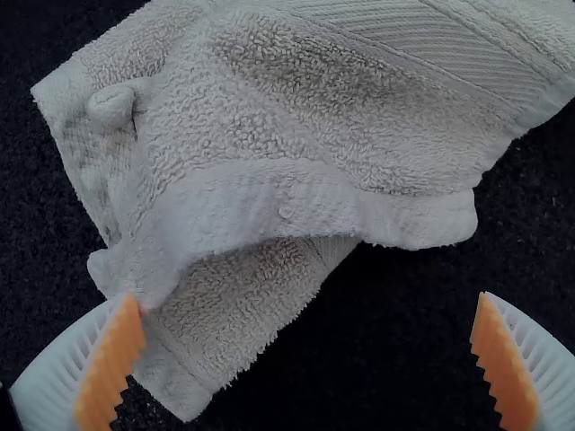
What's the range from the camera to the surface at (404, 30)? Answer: 12.0 cm
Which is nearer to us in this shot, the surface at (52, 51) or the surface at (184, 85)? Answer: the surface at (184, 85)
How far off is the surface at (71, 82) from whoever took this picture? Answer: 12.8 cm
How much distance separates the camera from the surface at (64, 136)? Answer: 13.2 cm
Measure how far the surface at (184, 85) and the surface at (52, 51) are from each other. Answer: 10.3 cm
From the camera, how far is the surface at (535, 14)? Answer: 11.8 cm
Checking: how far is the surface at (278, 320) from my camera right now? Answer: 14.5 cm
